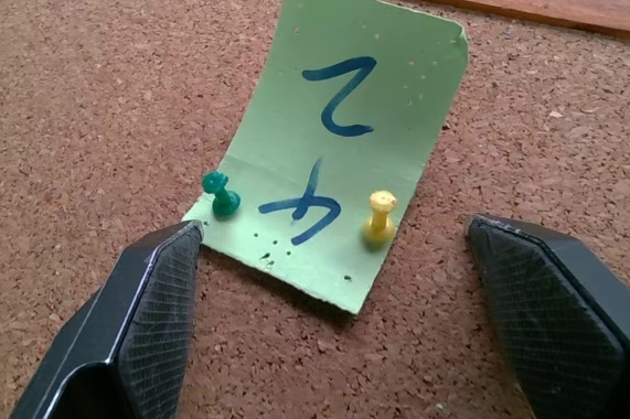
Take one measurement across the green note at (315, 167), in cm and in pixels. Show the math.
Actual span ≈ 7.4 cm
Endpoints: (270, 272), (386, 3)
Apparent span = √((386 - 270)² + (272 - 3)²) = 293 px
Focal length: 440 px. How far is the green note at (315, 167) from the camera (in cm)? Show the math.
Depth = focal length × actual span / apparent span = 440 × 7.4 / 293 = 11.1 cm
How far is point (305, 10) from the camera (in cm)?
11.7
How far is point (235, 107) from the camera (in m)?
0.136
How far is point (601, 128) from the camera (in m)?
0.119
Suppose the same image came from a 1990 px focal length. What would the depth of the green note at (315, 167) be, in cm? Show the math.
Depth = focal length × actual span / apparent span = 1990 × 7.4 / 293 = 50.3 cm
